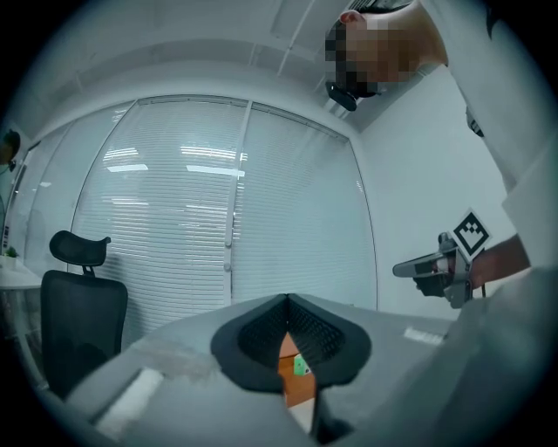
Q1. Give the depth of the spot at pixel (x=283, y=119) relative to the camera. [centimeters]
A1. 88.9 cm.

Q2. what is distance of the spot at pixel (x=344, y=256) to the camera
[centimeters]
A2. 79.1 cm.

Q3. Report the depth value at the spot at pixel (x=328, y=248). [centimeters]
A3. 76.0 cm.

Q4. Estimate how far from the lens the spot at pixel (x=166, y=189) is. [centimeters]
A4. 52.5 cm.

